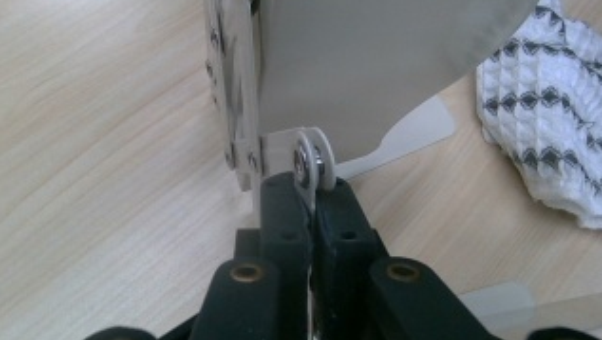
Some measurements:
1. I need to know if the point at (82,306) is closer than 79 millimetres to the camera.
no
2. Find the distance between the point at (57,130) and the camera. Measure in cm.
Close to 22.8 centimetres.
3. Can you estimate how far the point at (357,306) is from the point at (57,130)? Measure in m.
About 0.218 metres apart.
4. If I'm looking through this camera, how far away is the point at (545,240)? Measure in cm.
25.6 centimetres.
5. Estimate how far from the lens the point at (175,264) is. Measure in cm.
I'd say 21.1 centimetres.
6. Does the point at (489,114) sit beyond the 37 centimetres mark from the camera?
no
